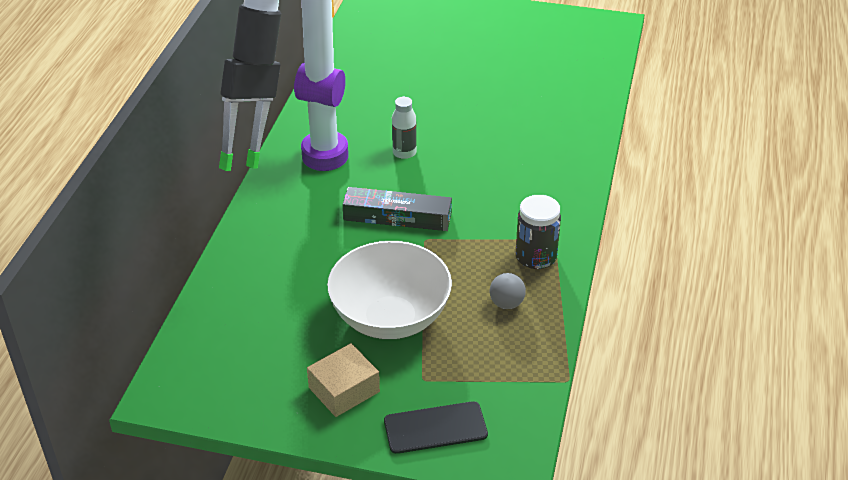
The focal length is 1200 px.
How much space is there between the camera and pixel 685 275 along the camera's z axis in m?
3.108

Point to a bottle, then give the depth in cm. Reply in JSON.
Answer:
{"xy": [404, 129], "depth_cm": 213.8}

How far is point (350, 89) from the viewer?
92.25 inches

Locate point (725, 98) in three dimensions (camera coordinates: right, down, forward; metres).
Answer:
(0.927, -0.435, 3.686)

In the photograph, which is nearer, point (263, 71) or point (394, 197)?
point (263, 71)

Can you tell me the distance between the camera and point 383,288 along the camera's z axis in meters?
1.921

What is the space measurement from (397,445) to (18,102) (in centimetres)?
243.3

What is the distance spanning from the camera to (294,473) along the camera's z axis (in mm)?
2646

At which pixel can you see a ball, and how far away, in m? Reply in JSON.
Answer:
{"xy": [507, 291], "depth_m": 1.860}

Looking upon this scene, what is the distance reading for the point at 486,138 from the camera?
2.226 meters

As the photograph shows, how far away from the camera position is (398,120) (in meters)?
2.130

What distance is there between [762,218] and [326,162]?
1.581 metres

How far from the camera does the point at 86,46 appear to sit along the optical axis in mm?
3907

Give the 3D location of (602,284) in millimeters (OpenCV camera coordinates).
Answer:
(459, 115, 3084)

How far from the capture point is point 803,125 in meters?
3.583

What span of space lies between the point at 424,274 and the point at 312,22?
1.500 ft

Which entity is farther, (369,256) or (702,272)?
(702,272)

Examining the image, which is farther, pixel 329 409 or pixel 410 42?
pixel 410 42

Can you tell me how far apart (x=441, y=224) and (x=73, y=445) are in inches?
27.20
